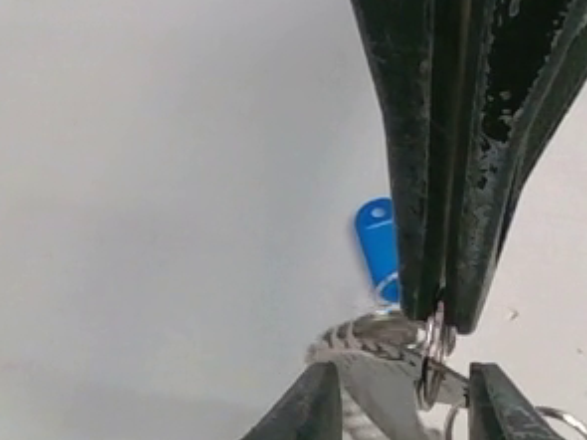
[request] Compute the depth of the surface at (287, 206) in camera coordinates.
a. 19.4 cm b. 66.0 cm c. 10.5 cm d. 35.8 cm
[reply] d. 35.8 cm
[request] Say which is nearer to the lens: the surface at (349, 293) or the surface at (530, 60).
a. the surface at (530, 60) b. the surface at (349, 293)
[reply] a. the surface at (530, 60)
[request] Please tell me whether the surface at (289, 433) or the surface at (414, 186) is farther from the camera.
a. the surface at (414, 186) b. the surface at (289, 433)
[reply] a. the surface at (414, 186)
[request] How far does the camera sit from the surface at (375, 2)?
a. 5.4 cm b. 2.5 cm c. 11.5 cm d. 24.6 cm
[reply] c. 11.5 cm
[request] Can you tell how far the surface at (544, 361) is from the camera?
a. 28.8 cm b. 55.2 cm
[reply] a. 28.8 cm
